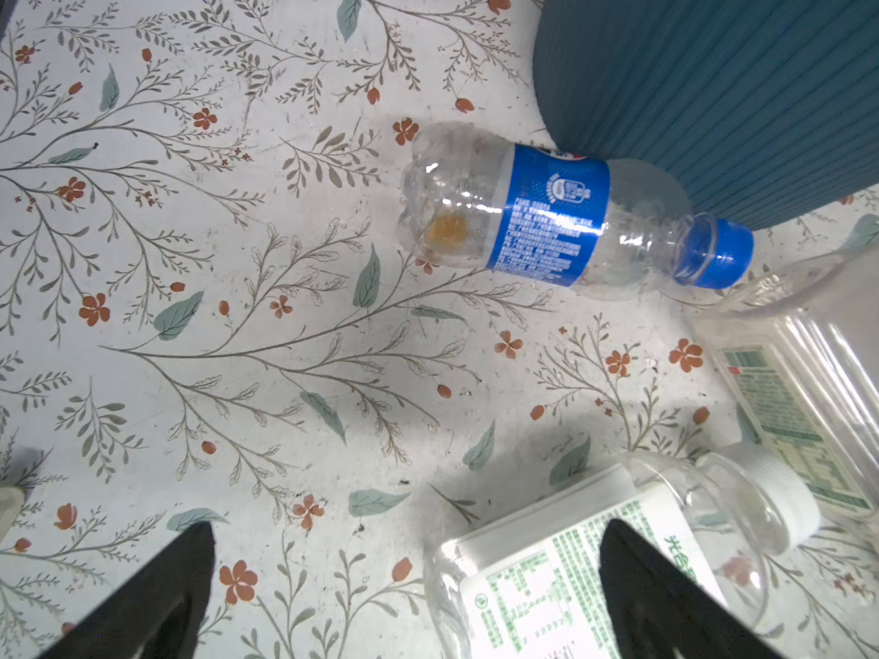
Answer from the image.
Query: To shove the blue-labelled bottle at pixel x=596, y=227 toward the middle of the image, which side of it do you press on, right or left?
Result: right
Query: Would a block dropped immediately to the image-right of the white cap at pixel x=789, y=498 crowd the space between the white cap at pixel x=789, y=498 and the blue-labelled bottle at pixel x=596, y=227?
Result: no
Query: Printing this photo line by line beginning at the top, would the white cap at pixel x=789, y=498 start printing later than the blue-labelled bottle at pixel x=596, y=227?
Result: yes
